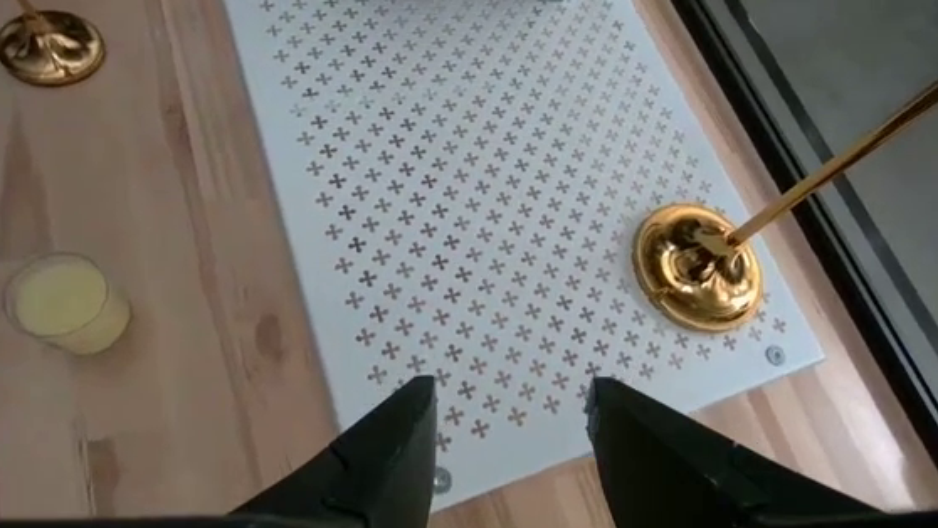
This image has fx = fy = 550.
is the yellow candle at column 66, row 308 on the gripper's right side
No
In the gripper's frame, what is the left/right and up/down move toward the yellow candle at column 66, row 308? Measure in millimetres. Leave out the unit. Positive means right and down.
[-237, 53]
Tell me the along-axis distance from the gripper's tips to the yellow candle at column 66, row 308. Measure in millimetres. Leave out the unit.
188
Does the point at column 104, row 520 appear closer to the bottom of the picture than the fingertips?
Yes
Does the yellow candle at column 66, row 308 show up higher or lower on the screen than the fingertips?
Higher
